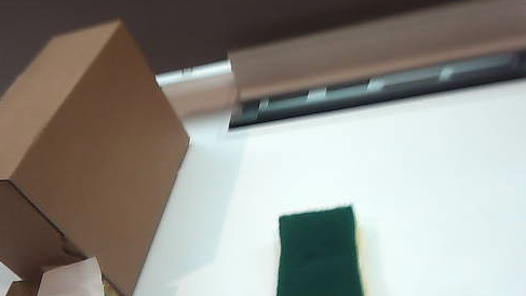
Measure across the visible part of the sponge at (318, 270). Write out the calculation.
Real size ≈ 6.5 cm
Endpoints: (278, 276), (357, 265)
Apparent size = sqrt((357 - 278)^2 + (276 - 265)^2) = 80 px
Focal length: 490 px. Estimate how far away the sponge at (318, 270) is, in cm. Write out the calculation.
Distance = focal length * real size / apparent size = 490 * 6.5 / 80 = 39.8 cm
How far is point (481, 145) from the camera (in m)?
0.482
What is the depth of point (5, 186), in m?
0.362
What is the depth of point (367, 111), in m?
0.571
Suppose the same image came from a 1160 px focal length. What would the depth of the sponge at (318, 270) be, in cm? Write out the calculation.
Distance = focal length * real size / apparent size = 1160 * 6.5 / 80 = 94.2 cm
